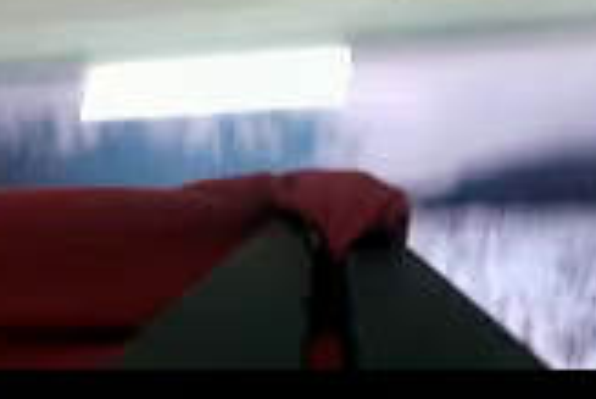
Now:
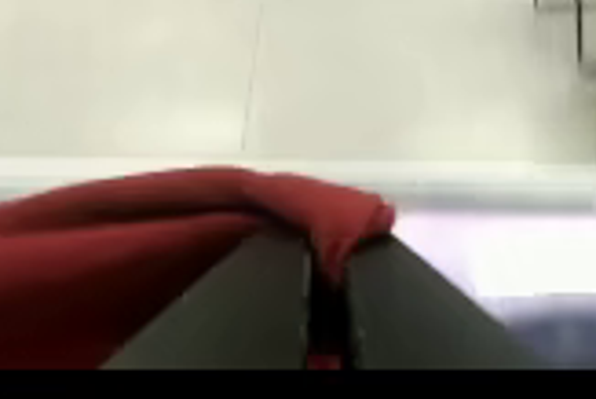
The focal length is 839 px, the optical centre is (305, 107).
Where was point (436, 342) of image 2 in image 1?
on the gripper
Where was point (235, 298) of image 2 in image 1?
on the gripper
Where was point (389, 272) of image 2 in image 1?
on the gripper
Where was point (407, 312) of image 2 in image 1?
on the gripper
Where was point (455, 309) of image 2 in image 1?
on the gripper
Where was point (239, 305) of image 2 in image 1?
on the gripper
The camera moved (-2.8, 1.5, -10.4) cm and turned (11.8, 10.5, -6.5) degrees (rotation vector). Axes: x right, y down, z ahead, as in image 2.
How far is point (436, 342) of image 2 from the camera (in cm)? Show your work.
Match in image 1: it moves with the camera, so can't triangulate
Estimated depth ≈ 10.3 cm
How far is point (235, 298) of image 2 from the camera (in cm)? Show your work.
Match in image 1: it moves with the camera, so can't triangulate
Estimated depth ≈ 11.5 cm
